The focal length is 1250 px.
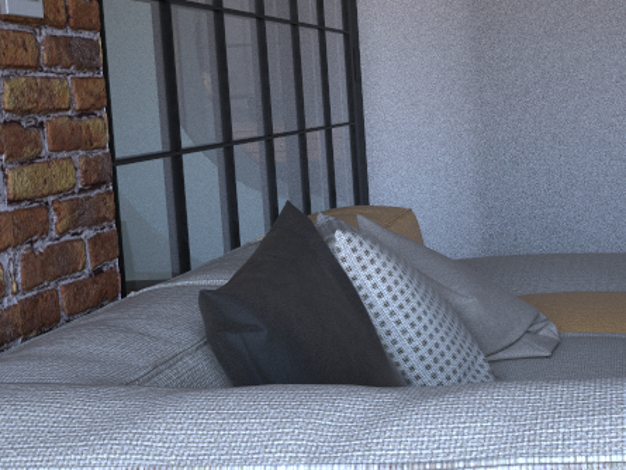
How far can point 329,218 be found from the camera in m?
2.31

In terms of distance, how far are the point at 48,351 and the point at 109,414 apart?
0.40m

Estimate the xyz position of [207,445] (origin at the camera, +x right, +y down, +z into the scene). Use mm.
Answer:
(-88, 178, 1080)

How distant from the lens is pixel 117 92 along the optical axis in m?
2.78

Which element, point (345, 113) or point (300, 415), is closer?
point (300, 415)

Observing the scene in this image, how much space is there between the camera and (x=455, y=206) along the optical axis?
20.3 feet

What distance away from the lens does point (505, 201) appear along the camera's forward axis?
6119 millimetres

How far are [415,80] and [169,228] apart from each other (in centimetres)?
329

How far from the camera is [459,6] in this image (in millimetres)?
6055

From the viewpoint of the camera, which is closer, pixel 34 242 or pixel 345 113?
pixel 34 242

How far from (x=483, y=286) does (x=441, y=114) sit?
3.94 meters

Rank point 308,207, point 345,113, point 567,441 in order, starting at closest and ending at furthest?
point 567,441 < point 308,207 < point 345,113

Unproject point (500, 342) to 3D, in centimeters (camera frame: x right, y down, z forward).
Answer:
(35, 20, 230)

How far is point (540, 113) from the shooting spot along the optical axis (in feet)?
19.8

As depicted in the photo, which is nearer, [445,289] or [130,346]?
[130,346]

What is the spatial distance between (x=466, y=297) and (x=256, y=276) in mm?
620

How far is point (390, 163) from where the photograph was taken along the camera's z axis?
20.4 feet

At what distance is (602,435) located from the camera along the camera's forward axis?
39.4 inches

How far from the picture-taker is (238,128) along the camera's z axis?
12.0 feet

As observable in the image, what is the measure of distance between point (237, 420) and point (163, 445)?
7 cm

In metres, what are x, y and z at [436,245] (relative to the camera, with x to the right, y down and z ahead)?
(0.62, 0.05, 6.23)

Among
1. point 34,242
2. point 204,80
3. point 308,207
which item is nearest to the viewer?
point 34,242

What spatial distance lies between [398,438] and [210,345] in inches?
25.5
